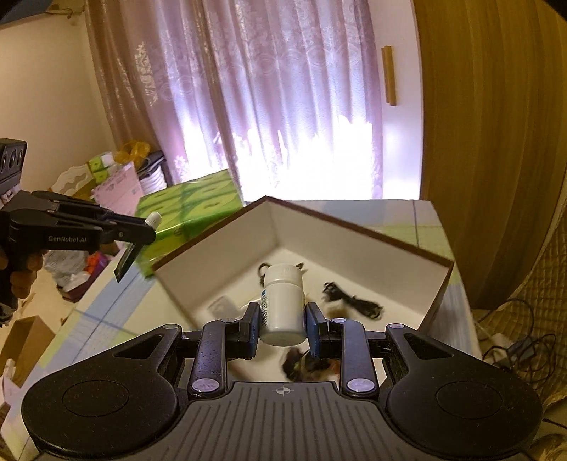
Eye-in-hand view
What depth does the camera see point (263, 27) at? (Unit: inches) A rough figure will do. around 41 in
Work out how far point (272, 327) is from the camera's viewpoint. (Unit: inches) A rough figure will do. around 5 in
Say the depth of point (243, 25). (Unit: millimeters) around 1043 mm
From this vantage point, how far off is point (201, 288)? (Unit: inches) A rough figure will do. around 17 in
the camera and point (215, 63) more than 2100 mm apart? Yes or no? no
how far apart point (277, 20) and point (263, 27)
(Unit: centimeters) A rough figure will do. around 8 cm
